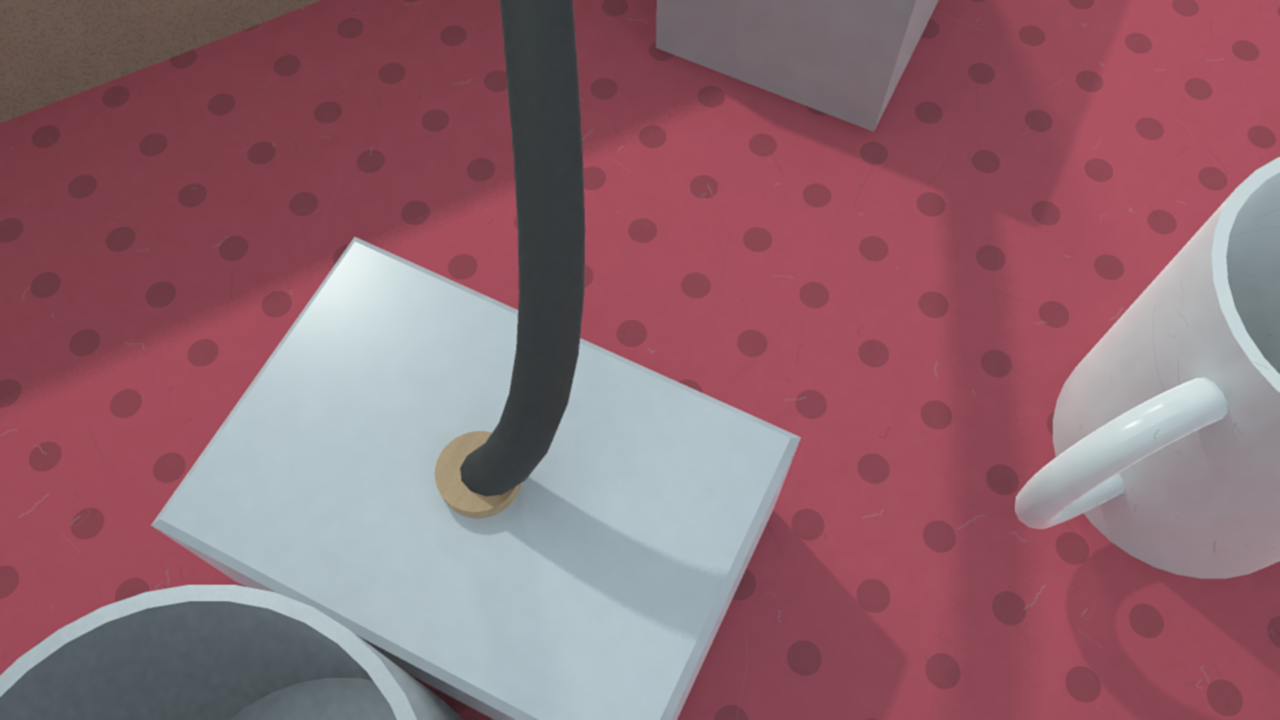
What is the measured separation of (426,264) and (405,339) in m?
0.082

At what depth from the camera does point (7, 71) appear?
13.51 inches

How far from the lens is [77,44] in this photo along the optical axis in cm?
34.7

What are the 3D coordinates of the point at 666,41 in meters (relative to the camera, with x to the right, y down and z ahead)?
(0.009, -0.109, 0.363)

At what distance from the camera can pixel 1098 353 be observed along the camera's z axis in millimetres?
288

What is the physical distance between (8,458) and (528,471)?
17.9 cm

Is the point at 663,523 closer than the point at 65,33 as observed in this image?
Yes

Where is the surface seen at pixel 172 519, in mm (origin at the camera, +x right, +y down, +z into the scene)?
(-105, 36, 239)

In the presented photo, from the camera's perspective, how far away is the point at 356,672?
266 mm

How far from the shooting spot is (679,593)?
232 mm

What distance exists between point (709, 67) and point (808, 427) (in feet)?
0.438

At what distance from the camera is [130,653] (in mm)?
208

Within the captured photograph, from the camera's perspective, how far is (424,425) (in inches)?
9.77

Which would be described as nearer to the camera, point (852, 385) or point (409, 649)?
point (409, 649)

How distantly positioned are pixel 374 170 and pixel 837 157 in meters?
0.153

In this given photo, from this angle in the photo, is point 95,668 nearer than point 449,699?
Yes

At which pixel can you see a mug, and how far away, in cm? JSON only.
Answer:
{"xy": [1223, 390], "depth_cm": 22.6}

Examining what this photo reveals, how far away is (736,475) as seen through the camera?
0.243 metres
